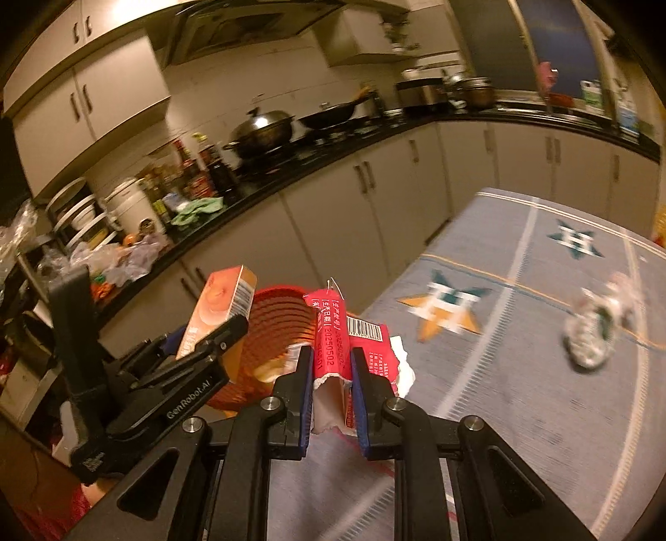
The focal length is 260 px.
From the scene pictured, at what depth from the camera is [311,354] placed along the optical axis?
11.3cm

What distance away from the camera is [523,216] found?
333 millimetres

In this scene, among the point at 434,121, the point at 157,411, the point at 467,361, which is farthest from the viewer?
the point at 434,121

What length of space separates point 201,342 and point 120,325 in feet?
2.259

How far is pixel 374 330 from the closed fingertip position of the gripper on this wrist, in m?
0.042

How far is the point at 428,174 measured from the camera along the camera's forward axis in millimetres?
1299

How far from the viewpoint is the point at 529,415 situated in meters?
0.143

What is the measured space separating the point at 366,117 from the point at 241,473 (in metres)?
1.919

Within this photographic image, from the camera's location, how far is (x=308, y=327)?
0.409 meters

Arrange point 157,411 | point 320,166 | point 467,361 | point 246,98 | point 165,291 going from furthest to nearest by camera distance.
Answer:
point 246,98, point 320,166, point 165,291, point 467,361, point 157,411

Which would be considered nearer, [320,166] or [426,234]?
[320,166]

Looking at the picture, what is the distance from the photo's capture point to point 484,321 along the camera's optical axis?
230mm

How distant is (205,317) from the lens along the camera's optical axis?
20.6 cm

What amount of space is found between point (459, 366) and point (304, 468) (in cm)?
16.6

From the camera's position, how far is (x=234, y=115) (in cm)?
102.9

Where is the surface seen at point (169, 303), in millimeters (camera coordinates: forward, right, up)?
(676, -489, -49)

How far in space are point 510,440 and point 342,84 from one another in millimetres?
1903

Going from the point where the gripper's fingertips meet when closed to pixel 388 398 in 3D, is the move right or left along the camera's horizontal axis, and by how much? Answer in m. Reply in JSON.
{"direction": "right", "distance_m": 0.019}

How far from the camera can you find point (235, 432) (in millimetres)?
61

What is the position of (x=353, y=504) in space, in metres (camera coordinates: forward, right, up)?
(0.143, 0.019, -0.167)

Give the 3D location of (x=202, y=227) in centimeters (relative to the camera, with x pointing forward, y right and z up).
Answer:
(67.4, -37.2, 17.8)

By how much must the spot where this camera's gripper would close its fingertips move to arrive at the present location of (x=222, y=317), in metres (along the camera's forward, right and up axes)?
(0.069, -0.089, 0.011)

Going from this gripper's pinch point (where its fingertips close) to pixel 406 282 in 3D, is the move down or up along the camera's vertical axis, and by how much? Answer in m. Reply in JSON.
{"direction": "up", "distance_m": 0.043}

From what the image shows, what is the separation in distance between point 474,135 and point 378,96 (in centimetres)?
70.5

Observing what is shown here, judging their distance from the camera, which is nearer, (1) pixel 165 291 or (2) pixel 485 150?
(1) pixel 165 291

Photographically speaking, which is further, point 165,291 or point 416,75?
point 416,75

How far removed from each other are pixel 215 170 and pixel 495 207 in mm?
908
